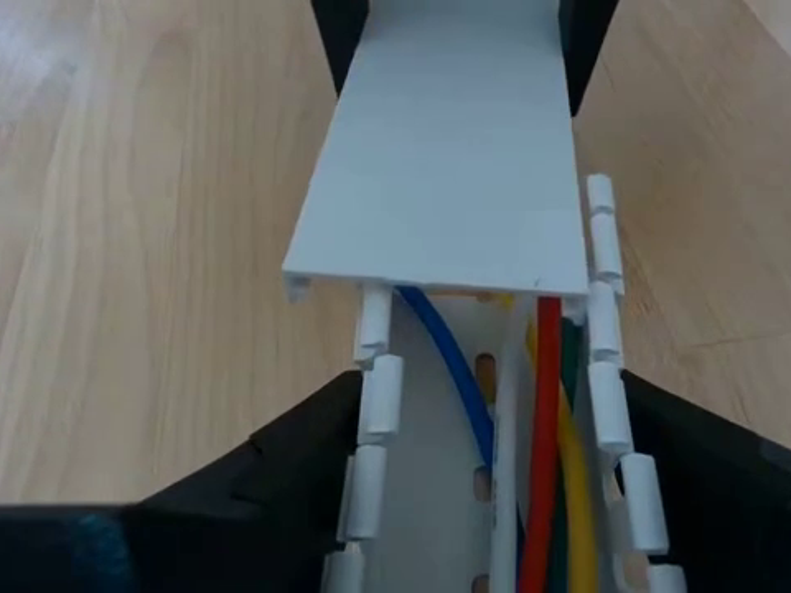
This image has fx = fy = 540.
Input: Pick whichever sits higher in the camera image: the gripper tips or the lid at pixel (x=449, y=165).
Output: the lid at pixel (x=449, y=165)
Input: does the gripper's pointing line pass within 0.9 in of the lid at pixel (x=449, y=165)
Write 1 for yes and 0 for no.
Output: 0
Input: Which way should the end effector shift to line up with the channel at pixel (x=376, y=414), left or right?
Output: left
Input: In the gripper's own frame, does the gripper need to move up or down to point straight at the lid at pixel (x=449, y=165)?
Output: up
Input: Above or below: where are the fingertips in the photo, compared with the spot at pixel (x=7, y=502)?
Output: above
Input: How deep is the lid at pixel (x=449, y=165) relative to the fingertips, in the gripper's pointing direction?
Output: 11 mm
